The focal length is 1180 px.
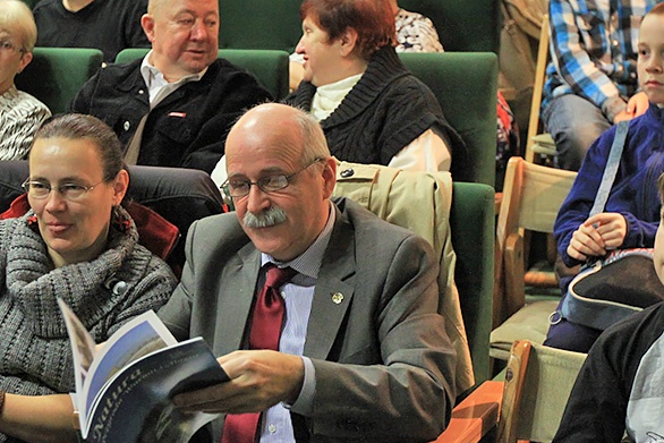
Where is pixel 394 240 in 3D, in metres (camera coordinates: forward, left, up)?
(1.82, -0.10, -0.03)

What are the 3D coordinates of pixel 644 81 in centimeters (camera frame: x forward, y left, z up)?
(251, -65, 29)

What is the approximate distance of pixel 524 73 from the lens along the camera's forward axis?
391cm

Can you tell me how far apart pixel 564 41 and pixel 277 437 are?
2.09 meters

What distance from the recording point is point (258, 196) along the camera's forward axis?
1.80m

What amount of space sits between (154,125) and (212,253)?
101cm

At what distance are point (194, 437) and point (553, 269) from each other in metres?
1.89

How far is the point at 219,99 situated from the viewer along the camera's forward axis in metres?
2.80

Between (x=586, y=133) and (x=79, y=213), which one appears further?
(x=586, y=133)

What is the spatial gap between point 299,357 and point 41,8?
2.63 metres

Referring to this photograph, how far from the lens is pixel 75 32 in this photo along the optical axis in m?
3.76

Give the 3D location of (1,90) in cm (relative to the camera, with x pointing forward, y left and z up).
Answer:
(302, 85, 34)

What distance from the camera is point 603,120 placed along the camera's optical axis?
11.0 ft

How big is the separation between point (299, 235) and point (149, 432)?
563mm

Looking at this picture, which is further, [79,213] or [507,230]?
[507,230]

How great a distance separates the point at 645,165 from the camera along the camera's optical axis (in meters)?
2.47

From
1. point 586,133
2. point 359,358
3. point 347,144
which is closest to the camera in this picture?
point 359,358

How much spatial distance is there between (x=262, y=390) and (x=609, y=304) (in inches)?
35.7

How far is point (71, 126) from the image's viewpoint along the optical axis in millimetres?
2012

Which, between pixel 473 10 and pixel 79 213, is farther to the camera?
pixel 473 10

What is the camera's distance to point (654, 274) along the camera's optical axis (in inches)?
85.9

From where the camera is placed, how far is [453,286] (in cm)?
202

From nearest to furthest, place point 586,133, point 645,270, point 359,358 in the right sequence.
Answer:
point 359,358 < point 645,270 < point 586,133
